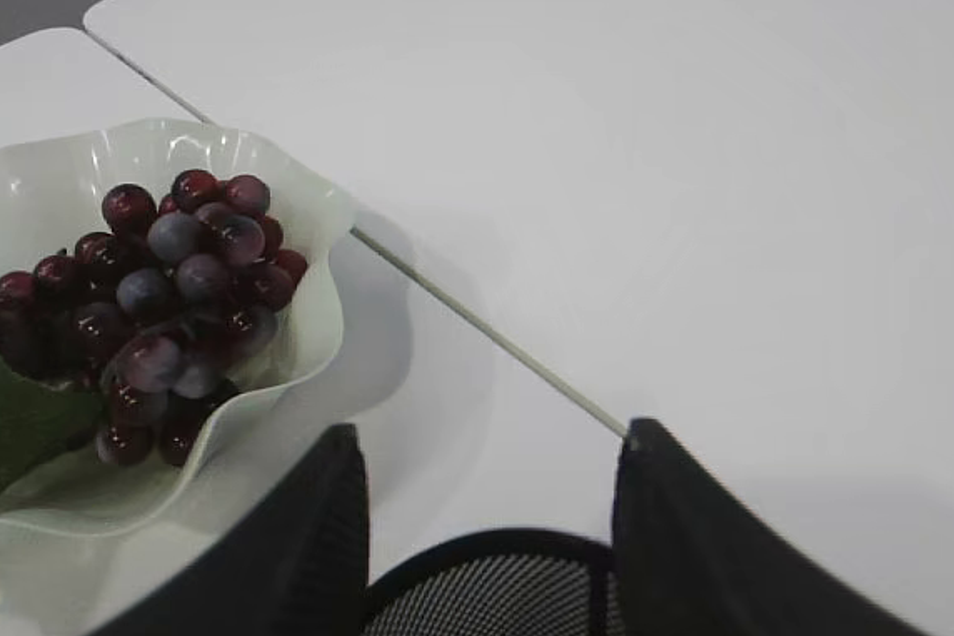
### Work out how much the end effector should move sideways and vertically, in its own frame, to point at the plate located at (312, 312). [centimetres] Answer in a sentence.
The gripper should go 6.2 cm left and 6.6 cm down.

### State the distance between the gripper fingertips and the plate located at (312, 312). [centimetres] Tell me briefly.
roughly 19.6 cm

